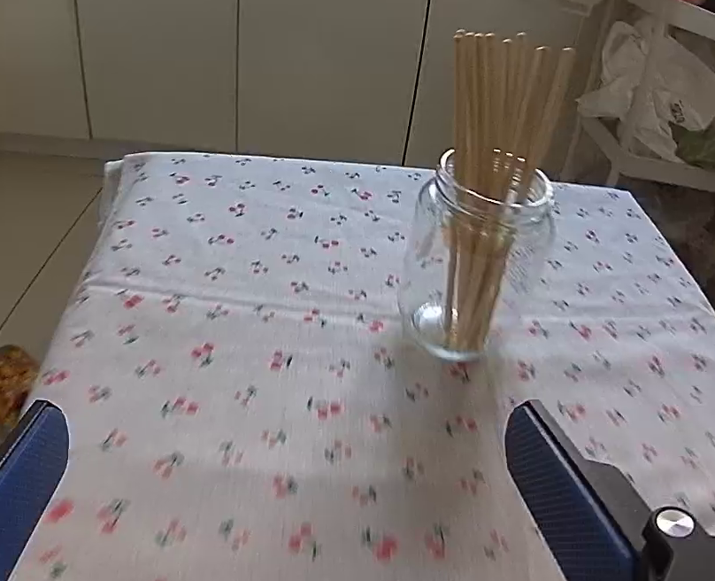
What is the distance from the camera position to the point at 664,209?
3.224 ft

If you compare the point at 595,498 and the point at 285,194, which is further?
the point at 285,194

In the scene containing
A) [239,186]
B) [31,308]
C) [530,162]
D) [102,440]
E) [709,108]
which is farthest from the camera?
[31,308]

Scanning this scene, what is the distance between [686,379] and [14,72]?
138.1 cm

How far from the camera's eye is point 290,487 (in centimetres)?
26.4

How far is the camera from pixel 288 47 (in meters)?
1.01

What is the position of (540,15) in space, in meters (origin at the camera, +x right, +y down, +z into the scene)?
(0.369, -0.517, 0.918)

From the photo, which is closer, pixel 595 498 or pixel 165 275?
pixel 595 498

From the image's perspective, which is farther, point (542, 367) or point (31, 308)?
point (31, 308)

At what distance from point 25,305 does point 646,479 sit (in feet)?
3.18

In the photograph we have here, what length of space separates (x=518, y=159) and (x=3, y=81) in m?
1.28

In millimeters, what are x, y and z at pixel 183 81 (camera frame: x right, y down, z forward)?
(-364, -445, 1061)

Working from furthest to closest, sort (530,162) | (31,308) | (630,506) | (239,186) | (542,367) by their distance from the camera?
(31,308), (239,186), (542,367), (530,162), (630,506)

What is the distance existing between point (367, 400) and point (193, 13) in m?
0.95

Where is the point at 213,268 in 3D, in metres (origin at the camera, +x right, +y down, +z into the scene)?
(-0.101, -0.015, 0.376)

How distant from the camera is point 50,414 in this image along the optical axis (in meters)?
0.10

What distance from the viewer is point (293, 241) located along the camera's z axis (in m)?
0.41

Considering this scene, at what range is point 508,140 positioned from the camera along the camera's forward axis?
11.67 inches

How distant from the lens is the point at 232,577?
22.1 cm

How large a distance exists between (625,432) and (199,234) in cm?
33.5

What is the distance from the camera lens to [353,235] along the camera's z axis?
1.408 feet

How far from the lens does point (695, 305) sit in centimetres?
41.3

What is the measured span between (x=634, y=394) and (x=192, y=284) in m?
0.32
